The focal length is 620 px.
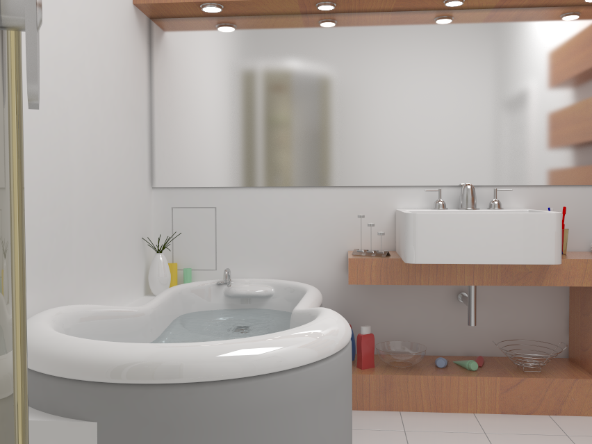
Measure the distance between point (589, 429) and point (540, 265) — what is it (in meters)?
0.72

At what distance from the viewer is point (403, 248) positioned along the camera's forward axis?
274 centimetres

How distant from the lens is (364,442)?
8.23 ft

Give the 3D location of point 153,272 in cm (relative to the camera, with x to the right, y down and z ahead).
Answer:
(-71, 25, 309)

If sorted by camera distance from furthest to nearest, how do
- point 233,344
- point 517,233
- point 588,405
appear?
1. point 588,405
2. point 517,233
3. point 233,344

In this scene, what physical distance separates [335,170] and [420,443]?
1372 millimetres

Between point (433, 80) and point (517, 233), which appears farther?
point (433, 80)

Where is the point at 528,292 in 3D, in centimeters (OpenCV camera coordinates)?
(118, 36, 314)

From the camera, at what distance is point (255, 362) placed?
1467 millimetres

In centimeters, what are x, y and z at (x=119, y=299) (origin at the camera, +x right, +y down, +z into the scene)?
(-80, 35, 279)

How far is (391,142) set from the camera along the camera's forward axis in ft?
10.3

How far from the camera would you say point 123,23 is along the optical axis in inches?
111

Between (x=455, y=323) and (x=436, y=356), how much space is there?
19 centimetres

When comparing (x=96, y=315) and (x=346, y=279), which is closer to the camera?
(x=96, y=315)

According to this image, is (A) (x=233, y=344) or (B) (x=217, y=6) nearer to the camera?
(A) (x=233, y=344)

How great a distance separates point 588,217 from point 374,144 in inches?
44.4

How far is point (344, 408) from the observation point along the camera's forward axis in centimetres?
173

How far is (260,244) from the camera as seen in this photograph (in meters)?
3.24

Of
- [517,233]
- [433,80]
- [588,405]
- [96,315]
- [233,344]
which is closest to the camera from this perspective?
[233,344]

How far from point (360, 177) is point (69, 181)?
1.48 metres

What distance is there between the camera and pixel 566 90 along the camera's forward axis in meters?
3.07

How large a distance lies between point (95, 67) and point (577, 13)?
231cm

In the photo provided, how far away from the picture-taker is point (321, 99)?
10.4 ft
